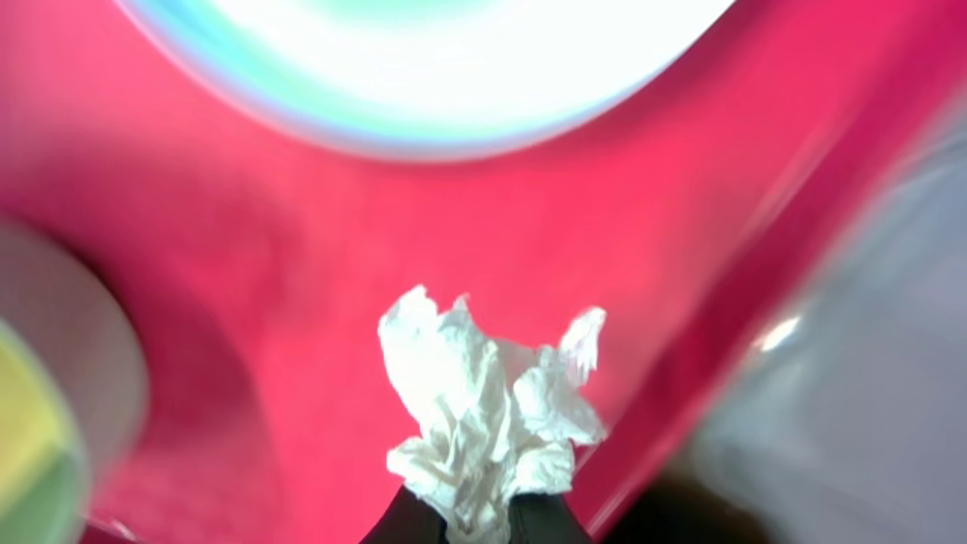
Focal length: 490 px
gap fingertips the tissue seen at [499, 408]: 1.7 centimetres
